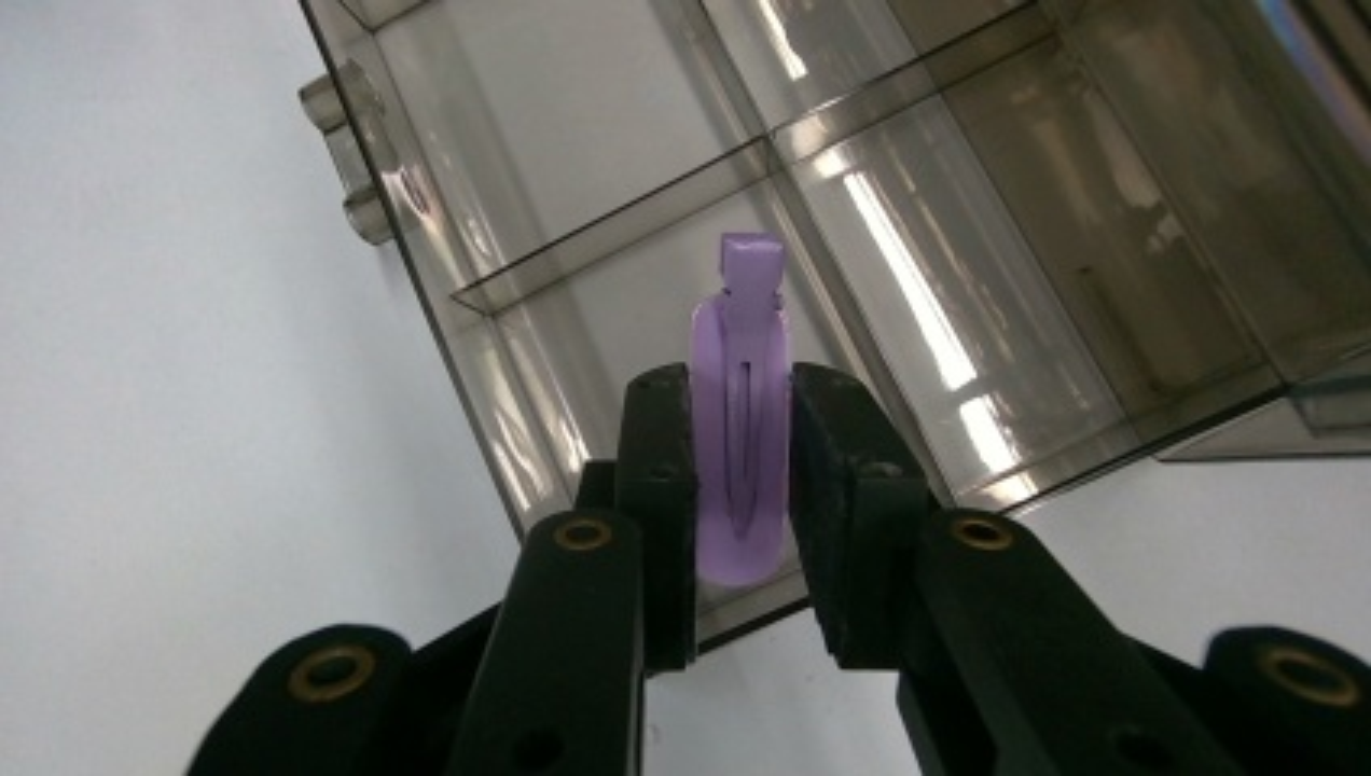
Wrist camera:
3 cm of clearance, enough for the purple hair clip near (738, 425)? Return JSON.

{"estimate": true}

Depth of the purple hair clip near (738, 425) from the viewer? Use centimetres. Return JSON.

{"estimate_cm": 9}

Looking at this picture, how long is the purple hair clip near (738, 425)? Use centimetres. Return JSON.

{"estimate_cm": 5}

